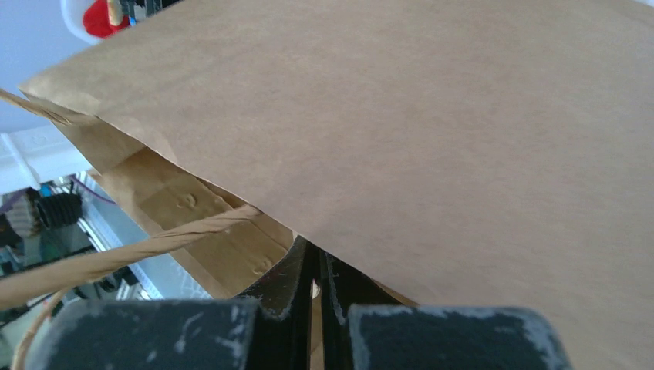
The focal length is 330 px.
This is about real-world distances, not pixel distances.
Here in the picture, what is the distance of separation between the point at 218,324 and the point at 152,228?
0.585ft

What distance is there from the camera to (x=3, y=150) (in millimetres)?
374

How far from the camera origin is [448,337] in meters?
0.031

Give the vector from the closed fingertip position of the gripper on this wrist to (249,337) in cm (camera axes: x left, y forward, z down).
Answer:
(0.3, -11.7, -0.6)

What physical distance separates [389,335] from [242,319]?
0.014m

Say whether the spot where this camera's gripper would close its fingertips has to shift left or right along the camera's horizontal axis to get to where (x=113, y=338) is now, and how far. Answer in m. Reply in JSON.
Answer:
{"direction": "left", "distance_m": 0.016}

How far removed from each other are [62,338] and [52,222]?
1.084 metres

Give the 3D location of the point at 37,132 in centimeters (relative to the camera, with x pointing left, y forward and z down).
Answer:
(35.2, 40.0, -6.6)

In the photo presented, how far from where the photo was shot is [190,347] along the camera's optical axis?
0.030 m

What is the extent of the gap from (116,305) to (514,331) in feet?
0.127

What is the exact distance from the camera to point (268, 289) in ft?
0.265

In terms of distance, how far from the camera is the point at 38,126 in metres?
0.410

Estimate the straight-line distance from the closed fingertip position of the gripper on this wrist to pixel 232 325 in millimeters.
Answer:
117

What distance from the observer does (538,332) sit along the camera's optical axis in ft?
0.106

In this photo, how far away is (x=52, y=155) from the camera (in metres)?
0.398

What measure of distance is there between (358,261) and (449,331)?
0.083 m

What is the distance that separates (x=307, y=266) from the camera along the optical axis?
0.323 feet

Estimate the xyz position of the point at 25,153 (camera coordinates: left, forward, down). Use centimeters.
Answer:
(35.3, 38.4, -3.9)

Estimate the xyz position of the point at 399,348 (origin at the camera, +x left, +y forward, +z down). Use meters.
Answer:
(-0.007, 0.031, 0.015)

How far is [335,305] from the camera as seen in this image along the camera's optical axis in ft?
0.232
